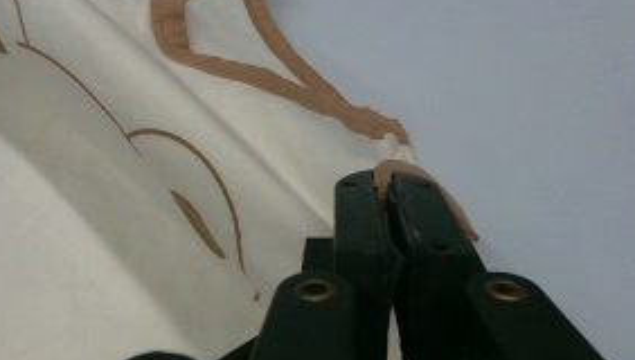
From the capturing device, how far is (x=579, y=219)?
0.19 meters

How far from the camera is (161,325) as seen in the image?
167 millimetres

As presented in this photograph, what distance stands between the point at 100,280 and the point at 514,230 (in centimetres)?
15.4

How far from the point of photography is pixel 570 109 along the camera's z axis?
21.6 cm

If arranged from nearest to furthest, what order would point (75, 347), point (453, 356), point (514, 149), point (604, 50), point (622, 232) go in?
point (453, 356)
point (75, 347)
point (622, 232)
point (514, 149)
point (604, 50)

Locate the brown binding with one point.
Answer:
(383, 178)

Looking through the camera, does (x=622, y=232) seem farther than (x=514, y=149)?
No

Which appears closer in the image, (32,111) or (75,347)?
(75,347)

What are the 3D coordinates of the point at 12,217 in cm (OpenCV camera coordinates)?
(-11.5, 1.4, 18.9)

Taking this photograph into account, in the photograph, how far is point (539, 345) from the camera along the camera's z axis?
0.191 ft

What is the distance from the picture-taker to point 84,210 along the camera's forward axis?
19.0 cm

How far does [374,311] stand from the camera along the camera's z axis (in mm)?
78

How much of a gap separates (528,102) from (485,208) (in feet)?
0.20

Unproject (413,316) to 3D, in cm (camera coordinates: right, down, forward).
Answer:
(1.6, 2.2, 7.8)

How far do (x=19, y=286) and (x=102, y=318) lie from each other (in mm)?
33

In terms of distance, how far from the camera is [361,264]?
77mm

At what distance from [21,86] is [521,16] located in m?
0.24

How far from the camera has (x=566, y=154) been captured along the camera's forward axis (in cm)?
20.3
